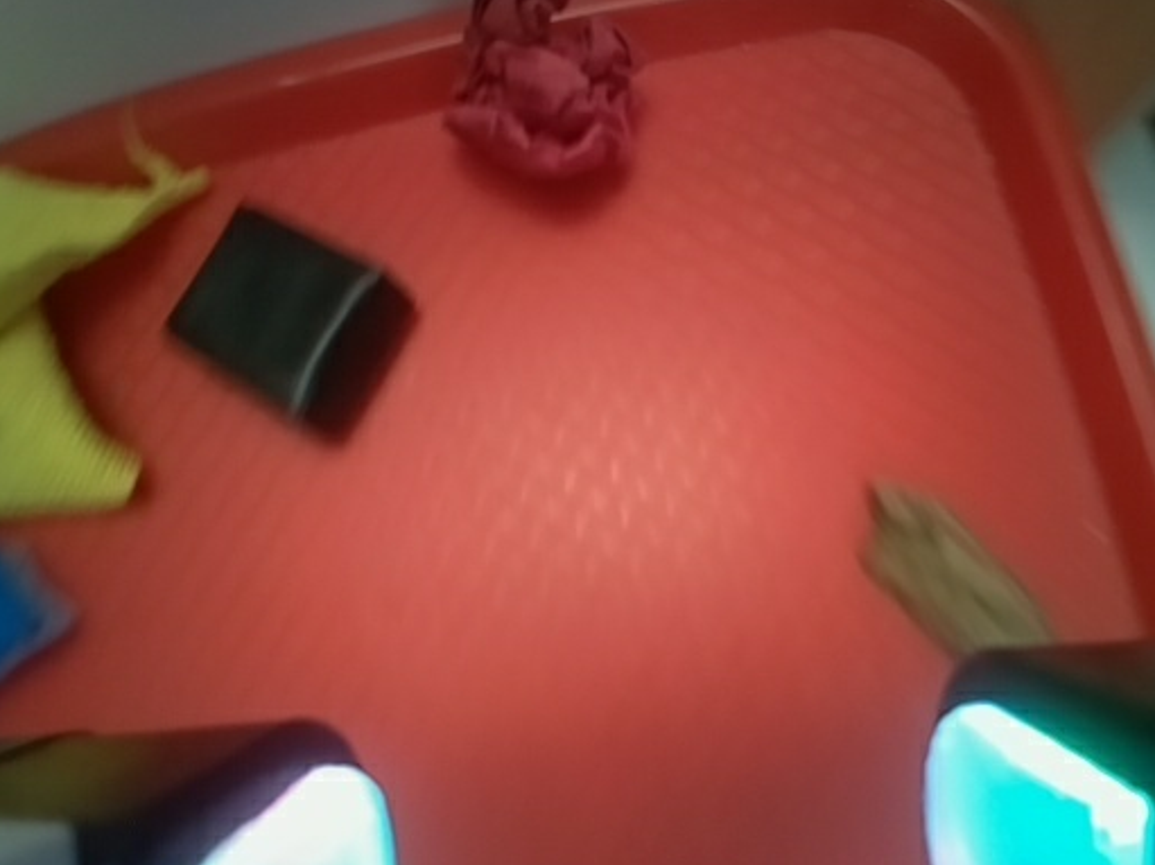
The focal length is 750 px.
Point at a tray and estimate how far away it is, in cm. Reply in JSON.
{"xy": [575, 599], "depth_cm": 18.3}
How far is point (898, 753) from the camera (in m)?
0.180
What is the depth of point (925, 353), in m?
0.195
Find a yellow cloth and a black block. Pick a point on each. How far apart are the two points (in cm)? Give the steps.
Yellow cloth: pixel (48, 459), depth ≈ 16.8 cm
Black block: pixel (304, 321), depth ≈ 16.8 cm
Gap in the image plane ≈ 7.2 cm
Depth gap = 16.8 − 16.8 = 0.0 cm
Straight-line distance = √(gap in the image plane² + depth gap²) = √(7.2² + 0.0²) = 7.2 cm
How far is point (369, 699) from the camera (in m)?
0.178
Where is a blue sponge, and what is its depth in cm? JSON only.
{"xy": [21, 615], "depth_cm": 16.8}
